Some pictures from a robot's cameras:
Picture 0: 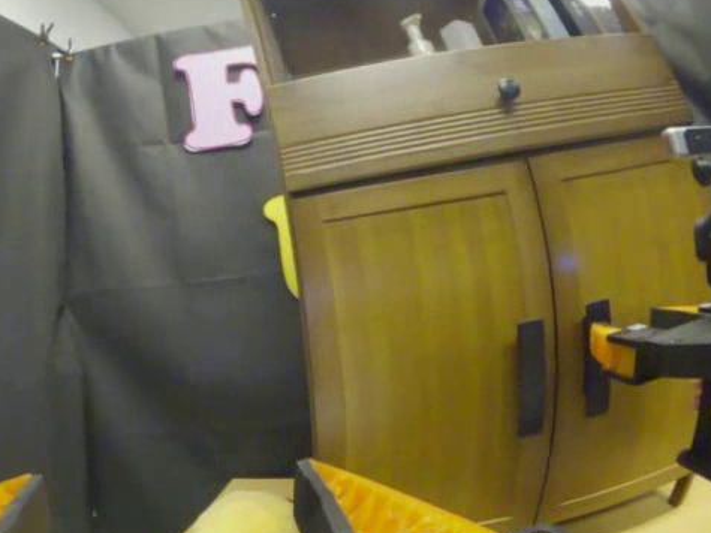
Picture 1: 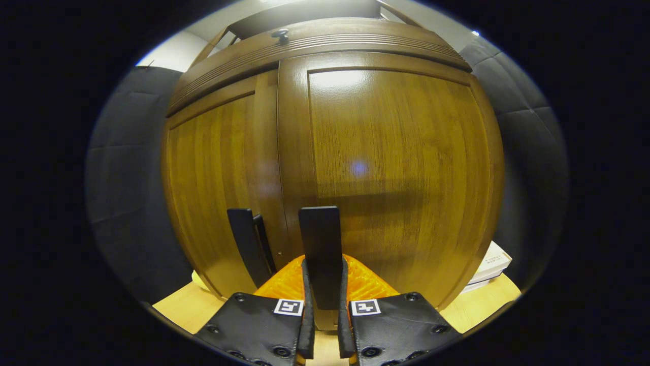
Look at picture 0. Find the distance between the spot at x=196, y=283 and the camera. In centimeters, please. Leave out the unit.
117.4

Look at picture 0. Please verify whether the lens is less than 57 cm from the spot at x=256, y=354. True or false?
false

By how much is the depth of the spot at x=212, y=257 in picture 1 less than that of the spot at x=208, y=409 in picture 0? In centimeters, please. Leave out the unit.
95.3

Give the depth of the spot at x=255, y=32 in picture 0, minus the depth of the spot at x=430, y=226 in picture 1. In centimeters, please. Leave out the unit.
51.7

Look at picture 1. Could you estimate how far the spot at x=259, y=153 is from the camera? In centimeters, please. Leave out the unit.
15.6

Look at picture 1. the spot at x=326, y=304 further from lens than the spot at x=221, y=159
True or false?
false

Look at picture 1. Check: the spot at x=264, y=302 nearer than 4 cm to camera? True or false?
false

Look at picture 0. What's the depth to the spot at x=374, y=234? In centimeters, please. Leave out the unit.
60.9

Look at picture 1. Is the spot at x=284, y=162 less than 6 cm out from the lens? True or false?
false

